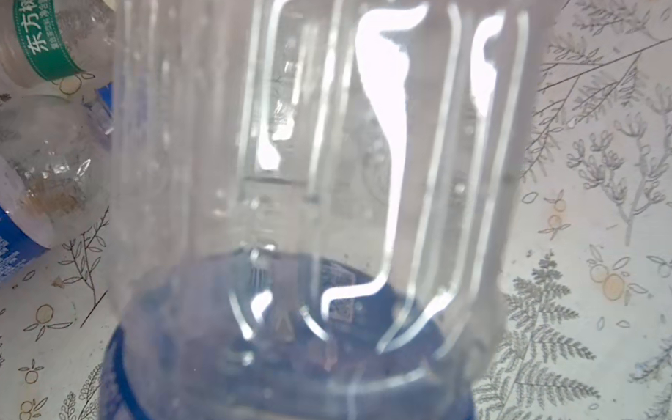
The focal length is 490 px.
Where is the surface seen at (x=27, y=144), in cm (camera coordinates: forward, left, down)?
(19.0, 12.9, -2.6)

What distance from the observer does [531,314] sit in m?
0.275

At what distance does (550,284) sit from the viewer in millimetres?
278

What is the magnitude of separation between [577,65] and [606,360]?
148 mm

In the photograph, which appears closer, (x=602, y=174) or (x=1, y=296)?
(x=1, y=296)

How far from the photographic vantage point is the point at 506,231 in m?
0.275

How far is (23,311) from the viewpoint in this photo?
8.96 inches

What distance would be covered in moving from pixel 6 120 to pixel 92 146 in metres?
0.036

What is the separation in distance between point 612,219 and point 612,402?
0.087 m

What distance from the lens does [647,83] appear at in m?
0.295

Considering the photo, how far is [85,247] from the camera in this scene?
0.234 metres

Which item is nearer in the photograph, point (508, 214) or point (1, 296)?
point (1, 296)

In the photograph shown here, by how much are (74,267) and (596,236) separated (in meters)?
0.272

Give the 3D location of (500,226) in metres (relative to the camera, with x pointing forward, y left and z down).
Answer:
(0.274, -0.085, 0.007)

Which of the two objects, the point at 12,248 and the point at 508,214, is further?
the point at 508,214

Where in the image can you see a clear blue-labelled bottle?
[317,83]

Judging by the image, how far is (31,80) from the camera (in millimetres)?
211

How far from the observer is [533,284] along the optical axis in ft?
0.906
